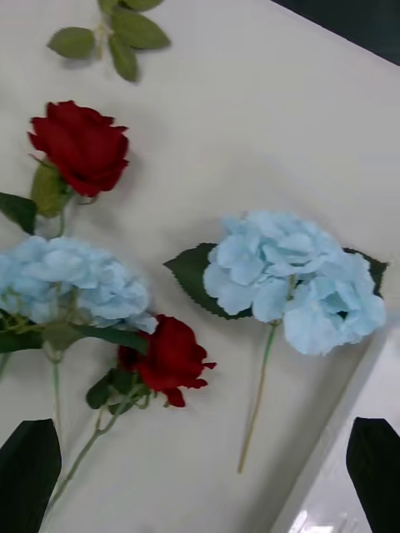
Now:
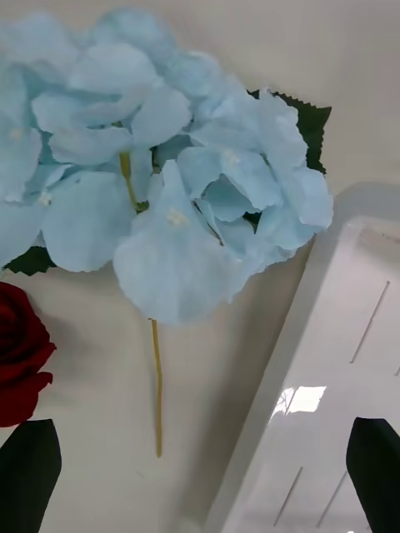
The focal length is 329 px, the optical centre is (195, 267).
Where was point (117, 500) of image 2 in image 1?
[200, 503]
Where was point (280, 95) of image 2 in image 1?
[359, 252]
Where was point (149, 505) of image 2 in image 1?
[222, 517]
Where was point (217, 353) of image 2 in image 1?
[297, 400]
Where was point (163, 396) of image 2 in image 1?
[254, 423]
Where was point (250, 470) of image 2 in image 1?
[310, 494]
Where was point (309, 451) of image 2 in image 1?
[353, 505]
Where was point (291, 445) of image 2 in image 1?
[339, 494]
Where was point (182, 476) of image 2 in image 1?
[252, 497]
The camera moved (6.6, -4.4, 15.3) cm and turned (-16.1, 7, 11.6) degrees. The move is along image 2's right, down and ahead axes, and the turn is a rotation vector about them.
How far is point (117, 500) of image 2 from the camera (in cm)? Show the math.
Same point in image 1: (200, 503)
Lens distortion: too large to triangulate
Depth ≈ 27.4 cm
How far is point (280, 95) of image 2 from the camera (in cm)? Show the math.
Same point in image 1: (359, 252)
Lens distortion: small
Corrected for the turn = (359, 252) rotated by (16.1, -7, -11.6) degrees = (305, 129)
Shift in y = 129 − 95 = 34 px
Pixels from centre = 129 − 267 = -138 px
Depth = (focal length × move down − pixels from centre × move ahead) / shift = (329 × (-4.4) − (-138) × 15.3) / 34 = (-1447.6 − (-2111.4)) / 34 = 663.8 / 34 = 19.5 cm
